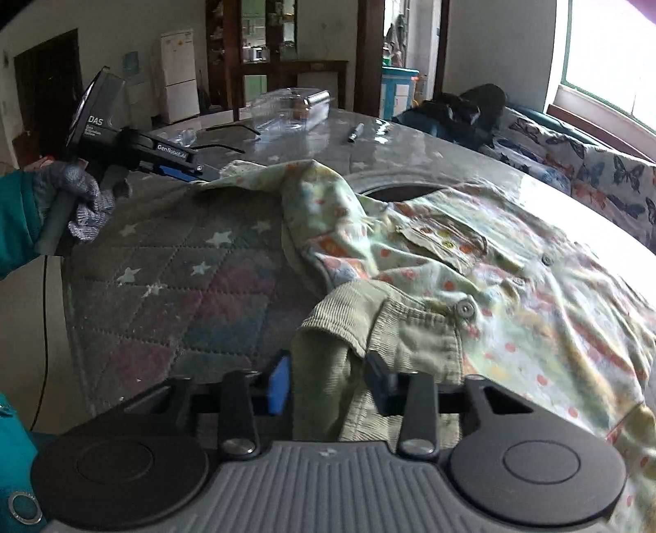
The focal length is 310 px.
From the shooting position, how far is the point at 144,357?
0.173 meters

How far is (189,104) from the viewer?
11.977 ft

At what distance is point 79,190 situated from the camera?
188mm

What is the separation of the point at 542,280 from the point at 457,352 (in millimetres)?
153

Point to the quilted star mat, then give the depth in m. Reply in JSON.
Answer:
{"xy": [197, 287], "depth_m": 0.223}

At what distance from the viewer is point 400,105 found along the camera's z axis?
3.189 m

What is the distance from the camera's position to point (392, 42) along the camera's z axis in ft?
9.908

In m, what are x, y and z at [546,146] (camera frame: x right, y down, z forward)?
(1.258, -0.805, 1.295)

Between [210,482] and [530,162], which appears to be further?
[530,162]

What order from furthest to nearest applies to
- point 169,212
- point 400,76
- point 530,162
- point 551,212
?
1. point 400,76
2. point 530,162
3. point 551,212
4. point 169,212

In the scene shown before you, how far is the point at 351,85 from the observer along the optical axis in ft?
7.808

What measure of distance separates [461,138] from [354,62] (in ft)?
5.231

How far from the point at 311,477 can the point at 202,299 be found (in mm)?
193

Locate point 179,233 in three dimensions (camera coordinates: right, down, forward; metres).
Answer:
(-0.153, -0.052, 0.277)

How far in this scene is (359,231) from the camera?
25.2cm

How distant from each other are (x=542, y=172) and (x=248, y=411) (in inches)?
71.80

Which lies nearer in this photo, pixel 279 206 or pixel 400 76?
pixel 279 206

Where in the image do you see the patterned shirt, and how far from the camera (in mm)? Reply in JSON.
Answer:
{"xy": [492, 279], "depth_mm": 240}

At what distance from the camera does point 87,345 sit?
0.566ft
